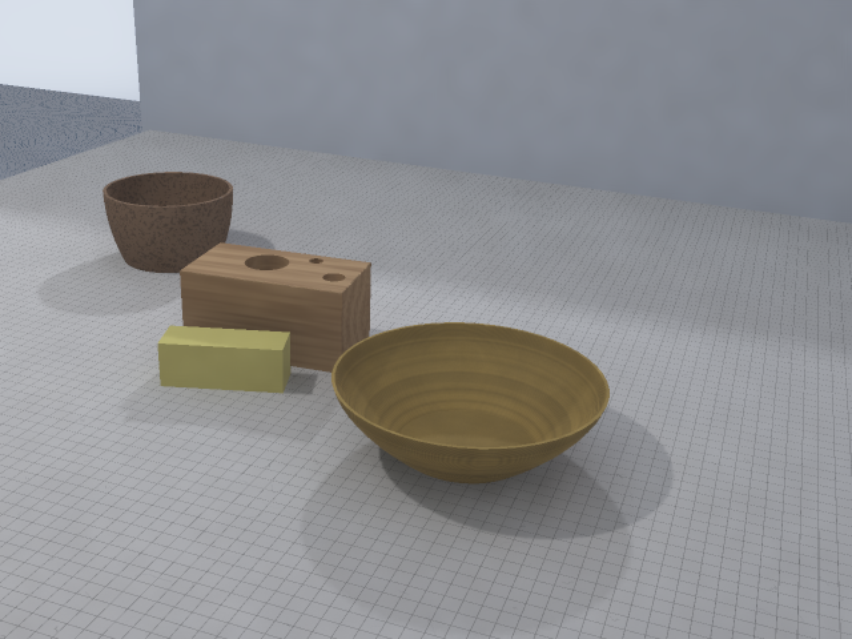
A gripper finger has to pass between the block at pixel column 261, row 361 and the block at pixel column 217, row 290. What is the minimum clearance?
Roughly 1.1 cm.

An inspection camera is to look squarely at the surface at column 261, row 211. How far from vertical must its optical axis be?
Roughly 0 deg.

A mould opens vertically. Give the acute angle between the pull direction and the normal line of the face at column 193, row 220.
Roughly 85 deg.

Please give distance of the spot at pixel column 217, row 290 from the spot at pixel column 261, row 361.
Roughly 6.9 cm.

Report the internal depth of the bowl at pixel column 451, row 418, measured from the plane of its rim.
Roughly 4.3 cm.

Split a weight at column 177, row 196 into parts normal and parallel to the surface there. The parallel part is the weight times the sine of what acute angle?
Roughly 82 deg.

